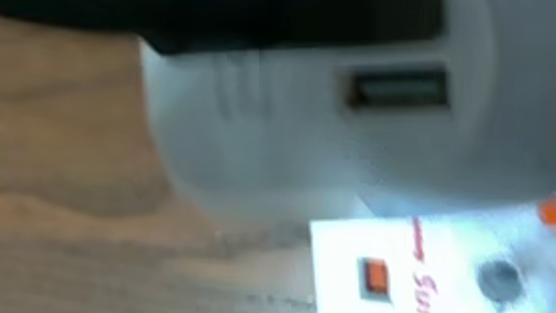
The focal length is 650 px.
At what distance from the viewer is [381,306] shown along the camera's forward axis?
126 mm

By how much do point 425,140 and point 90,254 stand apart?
143 mm

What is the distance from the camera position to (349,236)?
12.7 cm

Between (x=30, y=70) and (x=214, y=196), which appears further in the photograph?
(x=30, y=70)

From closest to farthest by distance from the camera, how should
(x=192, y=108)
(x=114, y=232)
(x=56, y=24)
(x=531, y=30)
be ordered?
(x=56, y=24) → (x=531, y=30) → (x=192, y=108) → (x=114, y=232)

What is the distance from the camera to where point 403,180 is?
85 millimetres

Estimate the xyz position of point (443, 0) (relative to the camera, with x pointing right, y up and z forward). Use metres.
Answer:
(0.019, 0.018, 0.074)

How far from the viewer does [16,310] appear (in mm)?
219

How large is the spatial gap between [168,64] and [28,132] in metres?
0.12

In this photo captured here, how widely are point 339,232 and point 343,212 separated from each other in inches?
1.40

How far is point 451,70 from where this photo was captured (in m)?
0.08

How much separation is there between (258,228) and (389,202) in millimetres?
83

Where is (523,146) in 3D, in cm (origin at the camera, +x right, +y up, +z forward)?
(2.9, 0.1, 7.9)

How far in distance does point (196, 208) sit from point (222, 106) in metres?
0.09

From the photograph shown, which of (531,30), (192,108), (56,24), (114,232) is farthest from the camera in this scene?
(114,232)

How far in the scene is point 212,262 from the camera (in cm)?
17.7

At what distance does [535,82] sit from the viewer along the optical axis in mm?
76

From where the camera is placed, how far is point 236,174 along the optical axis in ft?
0.32

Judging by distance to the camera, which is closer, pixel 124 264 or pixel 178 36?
pixel 178 36

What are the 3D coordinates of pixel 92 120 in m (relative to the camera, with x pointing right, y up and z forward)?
(-0.054, 0.011, 0.187)

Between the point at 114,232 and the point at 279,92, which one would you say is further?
the point at 114,232

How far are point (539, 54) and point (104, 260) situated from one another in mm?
152

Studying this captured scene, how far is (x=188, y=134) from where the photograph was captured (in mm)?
98
